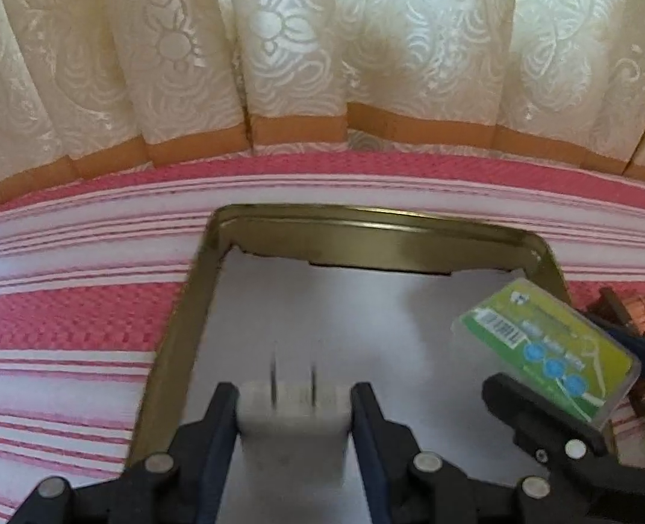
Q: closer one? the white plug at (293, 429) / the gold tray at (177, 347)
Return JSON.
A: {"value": "white plug"}
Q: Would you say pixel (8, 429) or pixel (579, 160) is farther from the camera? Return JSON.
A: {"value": "pixel (579, 160)"}
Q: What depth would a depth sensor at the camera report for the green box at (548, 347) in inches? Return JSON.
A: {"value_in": 4.7}
